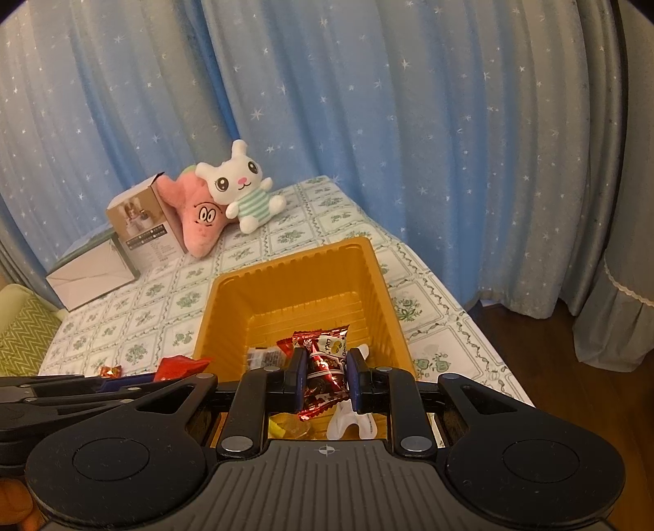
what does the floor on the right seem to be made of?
dark brown wood
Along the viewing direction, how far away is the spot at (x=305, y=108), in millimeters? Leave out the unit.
720
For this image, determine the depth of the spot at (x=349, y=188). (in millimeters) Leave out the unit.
880
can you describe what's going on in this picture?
a black gripper is holding a shiny wrapped snack over a bin on a patterned tablecloth, with two plush toys and some boxes near the curtains.
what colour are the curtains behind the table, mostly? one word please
blue
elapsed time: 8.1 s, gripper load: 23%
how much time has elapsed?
8.1 seconds
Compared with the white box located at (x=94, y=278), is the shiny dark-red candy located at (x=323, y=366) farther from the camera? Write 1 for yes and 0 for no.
0
